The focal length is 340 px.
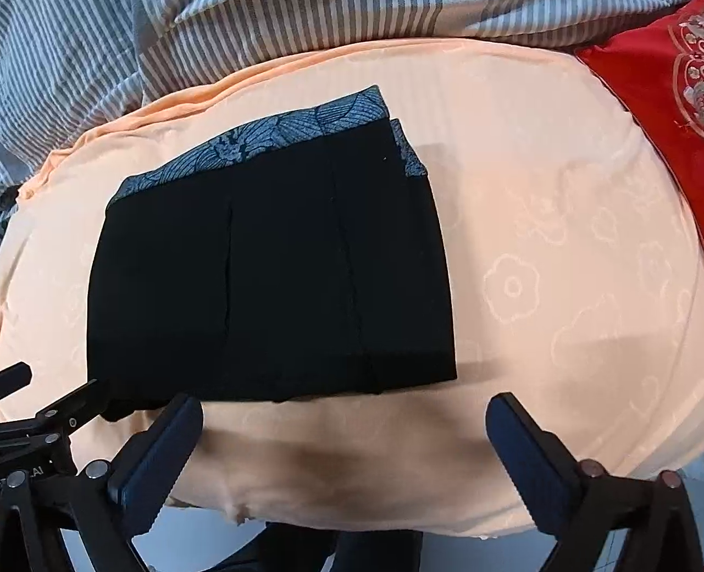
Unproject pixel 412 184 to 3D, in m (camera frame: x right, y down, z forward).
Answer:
(0.036, -0.061, 0.195)

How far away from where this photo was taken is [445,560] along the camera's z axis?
0.595 metres

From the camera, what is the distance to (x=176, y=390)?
0.180m

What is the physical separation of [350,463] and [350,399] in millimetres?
51

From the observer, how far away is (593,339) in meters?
0.203

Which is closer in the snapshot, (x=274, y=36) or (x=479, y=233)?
(x=479, y=233)

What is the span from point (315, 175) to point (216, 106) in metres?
0.279

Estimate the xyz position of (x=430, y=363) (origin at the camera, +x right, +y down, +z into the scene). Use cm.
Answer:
(4.0, 3.9, 16.6)

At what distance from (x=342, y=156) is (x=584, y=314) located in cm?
20.4

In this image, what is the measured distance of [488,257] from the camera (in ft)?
0.766

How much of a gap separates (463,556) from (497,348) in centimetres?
73.3

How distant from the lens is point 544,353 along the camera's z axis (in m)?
0.209

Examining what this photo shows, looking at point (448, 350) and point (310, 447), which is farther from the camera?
point (310, 447)

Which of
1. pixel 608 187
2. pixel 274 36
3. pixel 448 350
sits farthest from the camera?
pixel 274 36

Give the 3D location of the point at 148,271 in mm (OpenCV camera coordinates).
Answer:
(-140, -11, 203)

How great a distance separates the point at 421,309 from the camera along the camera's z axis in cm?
17.2

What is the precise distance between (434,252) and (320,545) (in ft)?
1.929

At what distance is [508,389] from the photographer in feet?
0.688

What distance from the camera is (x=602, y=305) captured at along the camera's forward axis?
20.7cm

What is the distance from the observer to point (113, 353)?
194mm

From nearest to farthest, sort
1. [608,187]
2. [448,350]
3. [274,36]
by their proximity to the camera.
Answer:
1. [448,350]
2. [608,187]
3. [274,36]

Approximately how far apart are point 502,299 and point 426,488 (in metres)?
0.153
